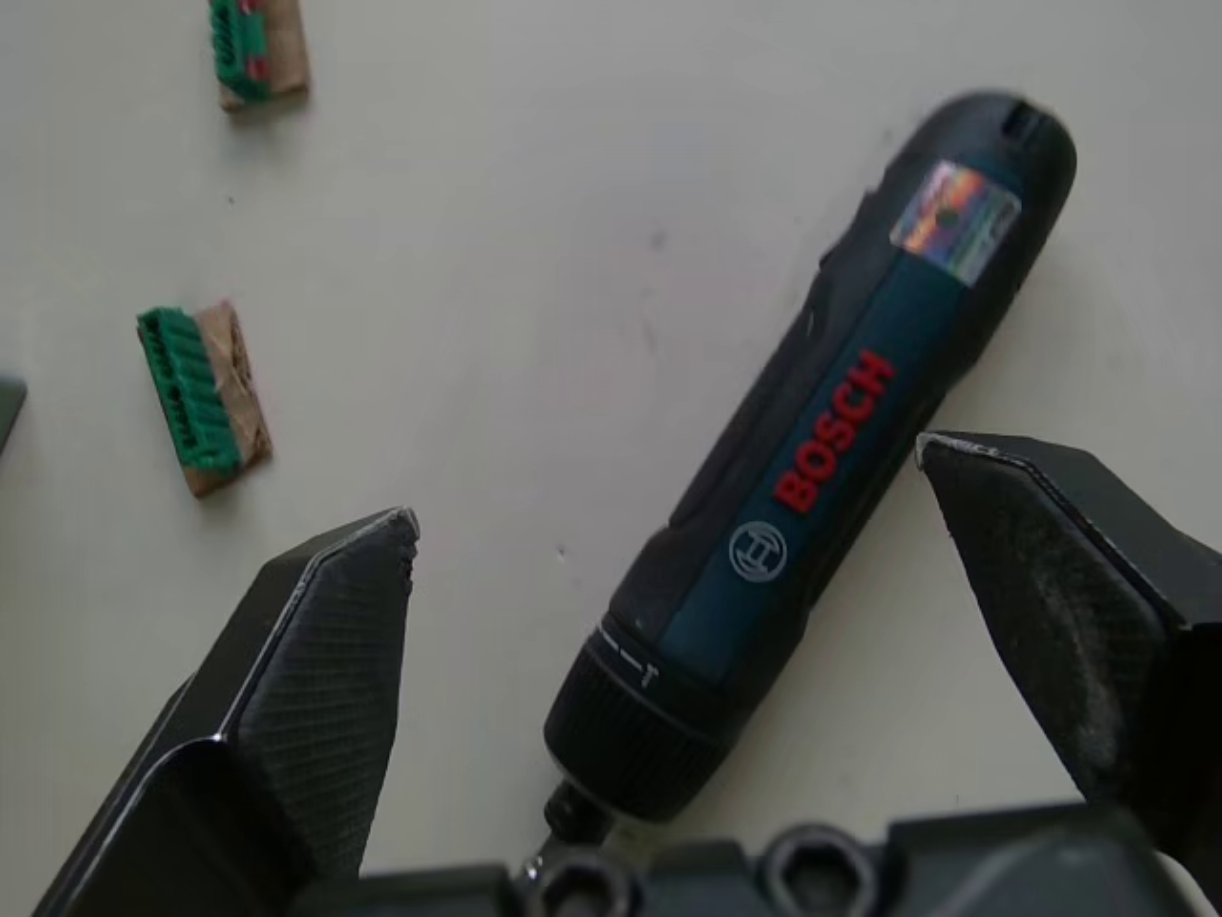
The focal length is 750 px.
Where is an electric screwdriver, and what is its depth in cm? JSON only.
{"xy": [701, 625], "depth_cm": 14.5}
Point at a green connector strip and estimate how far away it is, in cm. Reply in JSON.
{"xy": [205, 444], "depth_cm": 18.7}
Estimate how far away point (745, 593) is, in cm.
14.5
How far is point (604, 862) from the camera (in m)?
0.056
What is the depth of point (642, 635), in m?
0.147
